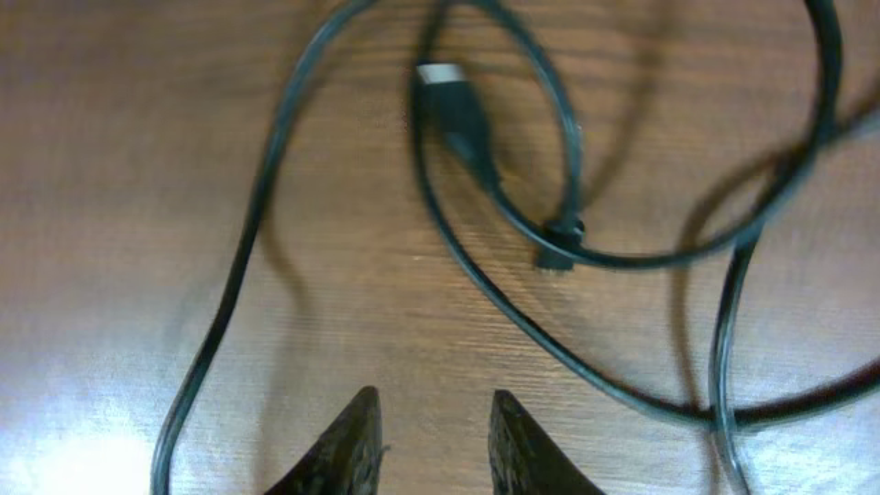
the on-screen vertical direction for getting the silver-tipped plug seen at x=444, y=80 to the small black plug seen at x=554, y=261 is down
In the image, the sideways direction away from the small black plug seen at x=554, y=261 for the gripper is left.
